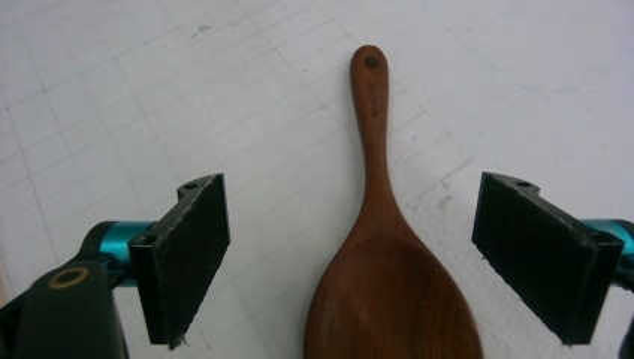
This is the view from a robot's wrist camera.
| can see the spoon | yes |
